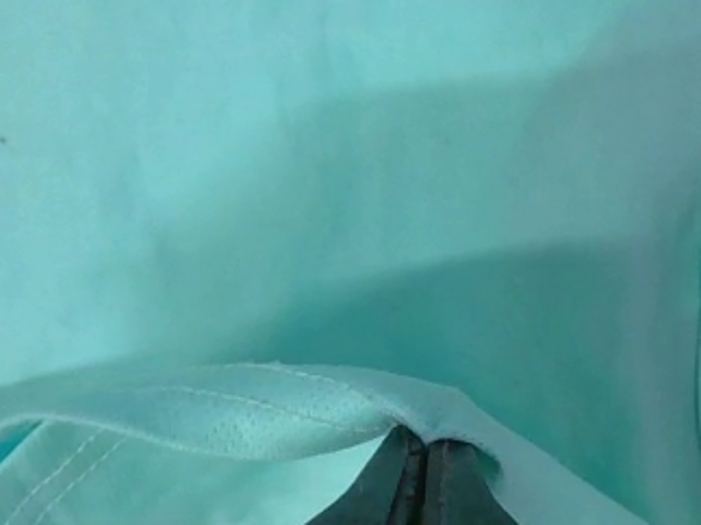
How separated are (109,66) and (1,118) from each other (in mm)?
37

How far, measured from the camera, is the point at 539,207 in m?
0.24

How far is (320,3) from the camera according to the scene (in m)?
0.24

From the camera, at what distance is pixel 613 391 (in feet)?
0.82

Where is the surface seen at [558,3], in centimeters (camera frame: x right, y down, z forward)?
(5.6, -6.9, 23.0)

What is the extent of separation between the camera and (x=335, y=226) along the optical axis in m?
0.25

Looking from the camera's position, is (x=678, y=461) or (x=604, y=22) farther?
(x=678, y=461)

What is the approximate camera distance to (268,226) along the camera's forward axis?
0.26 m

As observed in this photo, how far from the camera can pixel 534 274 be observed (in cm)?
24.6

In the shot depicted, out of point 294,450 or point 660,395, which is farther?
point 660,395

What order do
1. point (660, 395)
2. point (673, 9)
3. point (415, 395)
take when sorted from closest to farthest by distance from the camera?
1. point (415, 395)
2. point (673, 9)
3. point (660, 395)

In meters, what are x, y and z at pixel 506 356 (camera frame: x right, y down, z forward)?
(0.047, 0.028, 0.253)

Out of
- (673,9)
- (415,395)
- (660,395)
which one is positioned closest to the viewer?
(415,395)

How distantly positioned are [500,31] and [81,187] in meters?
0.13

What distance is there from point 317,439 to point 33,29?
16.2 centimetres

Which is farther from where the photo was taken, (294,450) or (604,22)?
(604,22)

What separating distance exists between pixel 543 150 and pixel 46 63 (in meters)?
0.14

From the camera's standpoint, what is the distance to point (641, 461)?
251 millimetres

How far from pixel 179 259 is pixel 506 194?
100mm

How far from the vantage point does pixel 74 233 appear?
26.9cm

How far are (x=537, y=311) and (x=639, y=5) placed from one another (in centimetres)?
8.9

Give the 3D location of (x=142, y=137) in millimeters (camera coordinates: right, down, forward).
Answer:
(-59, -35, 259)

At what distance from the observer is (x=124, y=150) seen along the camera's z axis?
0.856ft
